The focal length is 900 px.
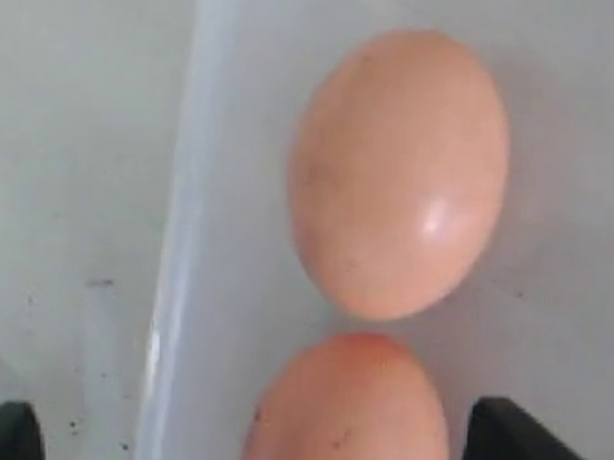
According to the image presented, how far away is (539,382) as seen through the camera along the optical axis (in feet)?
0.645

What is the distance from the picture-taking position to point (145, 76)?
238 mm

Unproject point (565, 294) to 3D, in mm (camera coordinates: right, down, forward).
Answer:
(54, 13, 192)

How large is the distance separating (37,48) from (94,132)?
0.032m

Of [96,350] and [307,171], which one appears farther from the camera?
[96,350]

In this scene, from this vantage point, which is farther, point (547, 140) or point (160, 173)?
point (160, 173)

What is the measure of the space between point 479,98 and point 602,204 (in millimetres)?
43

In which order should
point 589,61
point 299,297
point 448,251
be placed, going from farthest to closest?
point 299,297 > point 589,61 > point 448,251

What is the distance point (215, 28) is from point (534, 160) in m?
0.086

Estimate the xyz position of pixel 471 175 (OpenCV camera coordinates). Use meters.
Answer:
(0.028, -0.010, 0.158)

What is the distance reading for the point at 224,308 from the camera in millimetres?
234

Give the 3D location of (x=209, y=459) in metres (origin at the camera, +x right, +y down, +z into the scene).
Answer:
(-0.026, 0.061, 0.241)

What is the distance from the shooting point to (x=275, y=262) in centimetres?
22.5

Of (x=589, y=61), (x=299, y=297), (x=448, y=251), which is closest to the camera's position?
(x=448, y=251)

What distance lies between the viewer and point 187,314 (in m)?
0.240

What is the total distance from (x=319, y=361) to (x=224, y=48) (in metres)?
0.088

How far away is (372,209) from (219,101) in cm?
8.4

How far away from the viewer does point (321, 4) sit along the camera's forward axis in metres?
0.212

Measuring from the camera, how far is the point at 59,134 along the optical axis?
25.5 centimetres

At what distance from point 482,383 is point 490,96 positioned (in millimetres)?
70

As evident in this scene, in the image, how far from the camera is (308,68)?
0.215m

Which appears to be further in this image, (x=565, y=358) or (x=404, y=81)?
(x=565, y=358)

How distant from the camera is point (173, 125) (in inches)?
9.27
